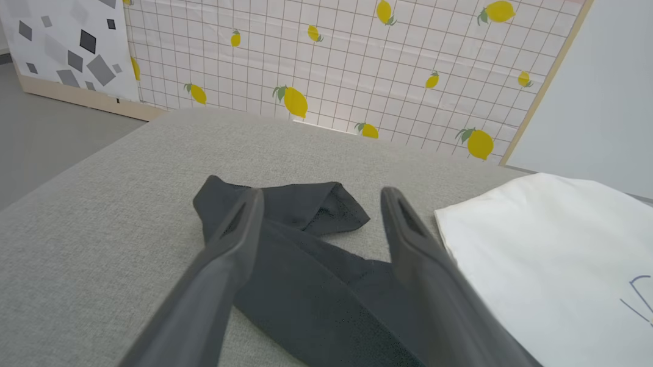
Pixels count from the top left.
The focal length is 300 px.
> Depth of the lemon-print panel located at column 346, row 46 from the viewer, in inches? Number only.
32.1
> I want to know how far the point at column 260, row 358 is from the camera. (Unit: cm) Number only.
16.7
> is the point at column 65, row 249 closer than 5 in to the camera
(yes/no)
no
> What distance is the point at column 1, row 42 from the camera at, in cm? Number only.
117.8
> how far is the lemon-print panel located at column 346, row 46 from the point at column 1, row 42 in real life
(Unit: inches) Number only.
62.7
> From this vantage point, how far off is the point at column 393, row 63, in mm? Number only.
824
